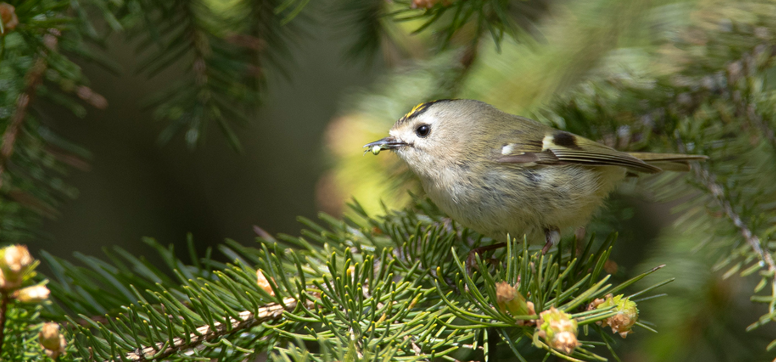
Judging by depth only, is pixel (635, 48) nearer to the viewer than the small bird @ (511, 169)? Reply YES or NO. NO.
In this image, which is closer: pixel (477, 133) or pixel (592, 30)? Pixel (477, 133).
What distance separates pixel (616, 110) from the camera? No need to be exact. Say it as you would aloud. Eighteen centimetres.
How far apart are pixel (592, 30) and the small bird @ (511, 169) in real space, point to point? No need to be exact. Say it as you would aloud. Seven centimetres.
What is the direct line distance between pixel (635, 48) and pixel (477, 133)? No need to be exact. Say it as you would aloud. Seven centimetres.
